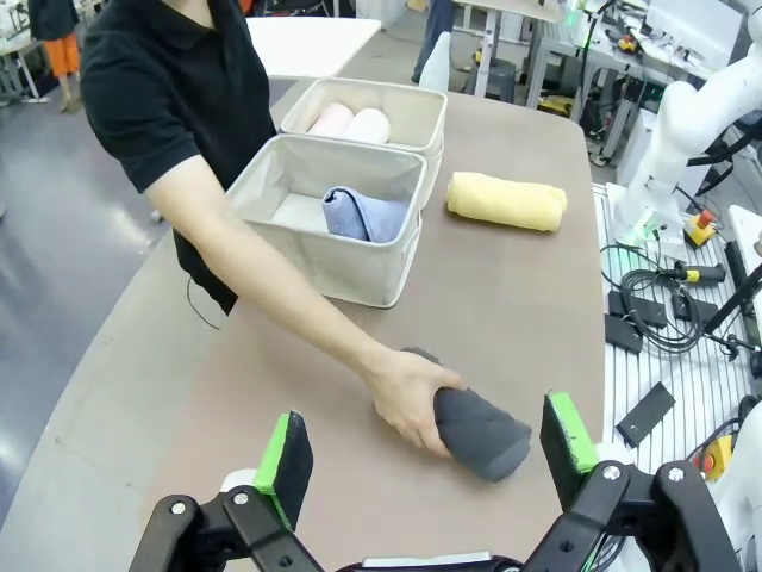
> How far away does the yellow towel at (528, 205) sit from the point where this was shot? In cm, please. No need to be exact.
About 73cm.
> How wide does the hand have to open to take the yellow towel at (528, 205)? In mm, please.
About 77mm.
